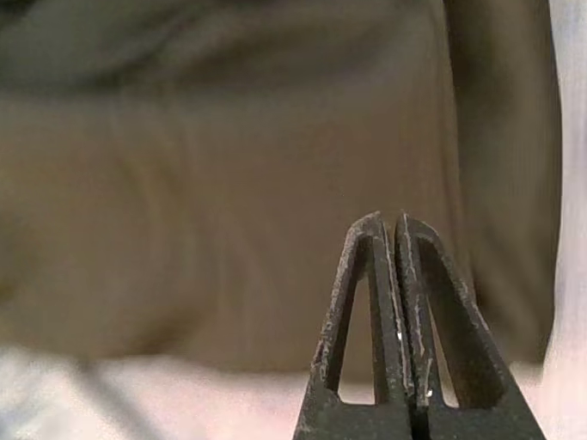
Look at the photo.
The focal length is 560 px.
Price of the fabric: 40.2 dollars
> At what distance from the camera does point (x=149, y=252) appear (meters)?
0.288
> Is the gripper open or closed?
The gripper is closed, with its two fingers together.
> From the viewpoint of this shot, is point (x=287, y=225) under 0.3 m away? True or false?
True.
> Depth reading at the garment near (x=137, y=204) (meters)?
0.275
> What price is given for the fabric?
40.2 dollars
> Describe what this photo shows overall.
A dark brown piece of fabric, somewhat blurred, fills most of the view and lies on a pale, pinkish-white surface. Two dark gripper fingers with triangular cutouts reach in from the bottom, right of centre.
> Find the depth of point (x=124, y=100). Measure in meters.
0.255
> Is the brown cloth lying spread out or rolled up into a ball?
Spread out
